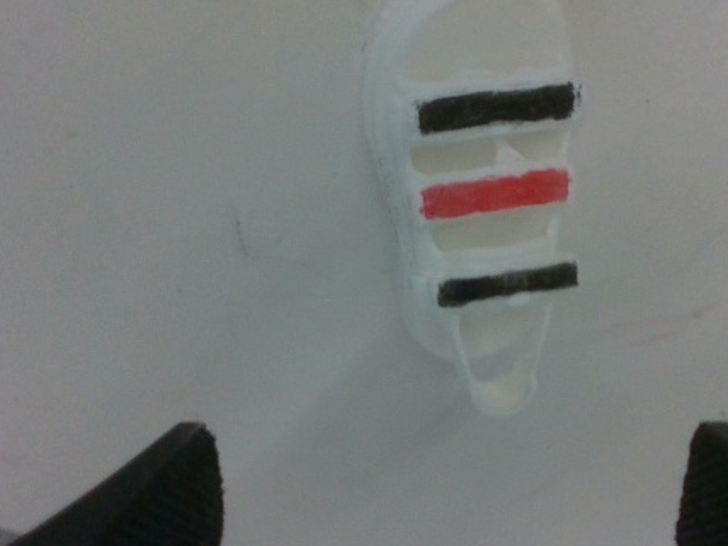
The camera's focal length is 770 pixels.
the shoe seen at (473, 182) camera depth: 19 centimeters
camera depth of the spot at pixel (386, 468): 32 centimeters
measured distance the shoe seen at (473, 182) to the spot at pixel (437, 70): 4 centimeters
depth reading for the spot at pixel (589, 492): 36 centimeters
the spot at pixel (361, 147) depth (from camera): 22 centimeters
